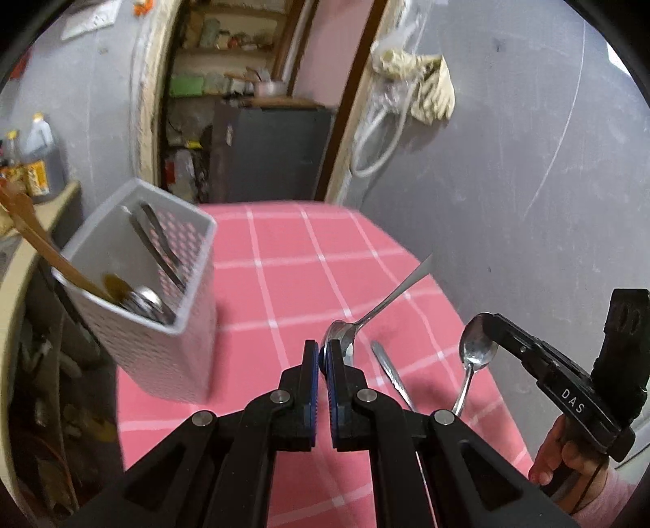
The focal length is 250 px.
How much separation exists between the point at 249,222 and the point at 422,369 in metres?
0.35

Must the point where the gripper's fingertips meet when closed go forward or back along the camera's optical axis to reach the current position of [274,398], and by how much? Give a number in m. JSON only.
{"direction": "back", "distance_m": 0.055}

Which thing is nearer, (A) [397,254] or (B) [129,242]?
(B) [129,242]

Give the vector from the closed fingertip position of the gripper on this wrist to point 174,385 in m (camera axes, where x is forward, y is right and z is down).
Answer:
(0.035, -0.119, 0.048)

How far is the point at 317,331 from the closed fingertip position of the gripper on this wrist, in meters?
0.17

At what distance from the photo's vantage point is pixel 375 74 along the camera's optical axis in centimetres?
62.2

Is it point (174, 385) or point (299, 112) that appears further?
point (299, 112)

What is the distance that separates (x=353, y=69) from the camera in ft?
2.23

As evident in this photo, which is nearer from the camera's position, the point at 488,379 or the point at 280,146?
the point at 488,379

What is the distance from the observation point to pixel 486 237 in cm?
60.1

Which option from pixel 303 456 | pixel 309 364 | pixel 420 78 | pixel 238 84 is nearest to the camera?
pixel 309 364

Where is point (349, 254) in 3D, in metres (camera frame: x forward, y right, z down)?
(0.420, 0.047, -0.049)

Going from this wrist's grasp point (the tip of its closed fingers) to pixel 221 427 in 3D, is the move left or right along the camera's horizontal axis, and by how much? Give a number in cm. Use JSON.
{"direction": "left", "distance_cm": 3.0}

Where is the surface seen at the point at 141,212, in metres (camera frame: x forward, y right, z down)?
(0.161, -0.148, -0.058)

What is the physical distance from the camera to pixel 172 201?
0.17m

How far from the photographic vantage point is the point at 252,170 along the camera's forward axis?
1070 mm

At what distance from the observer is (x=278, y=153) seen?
1075 millimetres

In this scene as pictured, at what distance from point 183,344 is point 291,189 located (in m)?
1.26

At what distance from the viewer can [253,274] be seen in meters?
0.34

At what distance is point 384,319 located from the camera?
332 mm

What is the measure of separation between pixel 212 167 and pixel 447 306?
143.9cm

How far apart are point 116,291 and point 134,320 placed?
0.04 meters

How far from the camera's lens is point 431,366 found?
0.29m

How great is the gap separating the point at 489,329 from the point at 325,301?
220 mm

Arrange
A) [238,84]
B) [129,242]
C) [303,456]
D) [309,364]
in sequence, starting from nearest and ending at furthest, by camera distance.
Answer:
[309,364] < [129,242] < [303,456] < [238,84]

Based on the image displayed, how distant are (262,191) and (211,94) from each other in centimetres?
102.2

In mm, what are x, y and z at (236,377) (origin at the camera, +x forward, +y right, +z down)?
(233, -86, 96)
